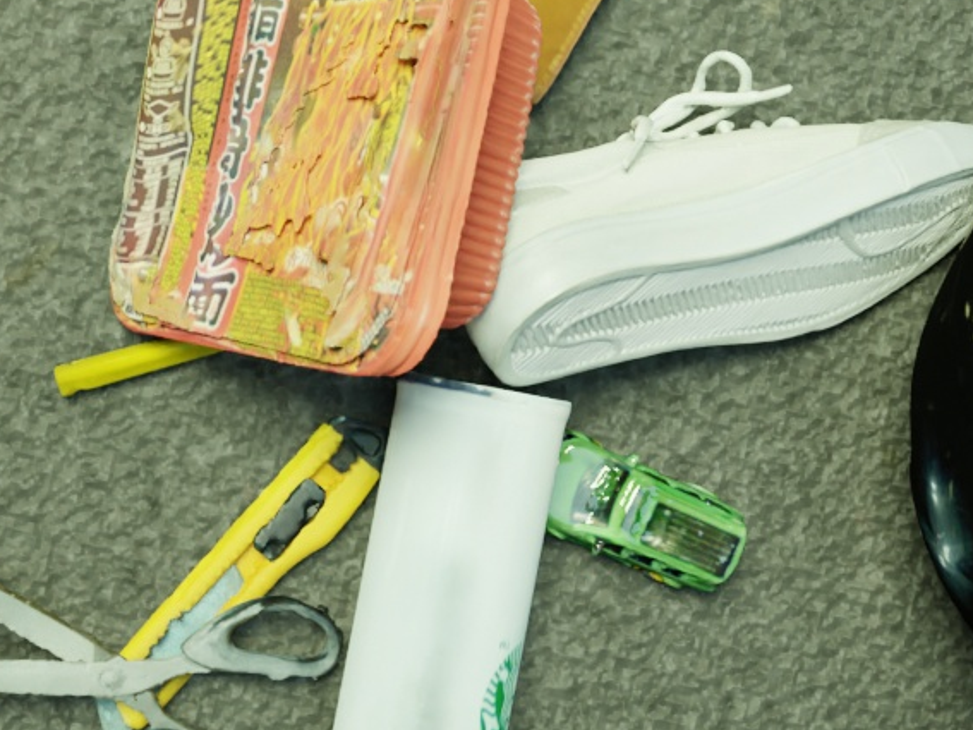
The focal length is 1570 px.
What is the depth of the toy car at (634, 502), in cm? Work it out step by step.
Edge pixels: (555, 479), (739, 560)
True span ~ 8.0 cm
Span in pixels = sqrt((739 - 555)**2 + (560 - 479)**2) = 201 px
Depth = focal length * true span / span in pixels = 1570 * 8.0 / 201 = 62.5 cm
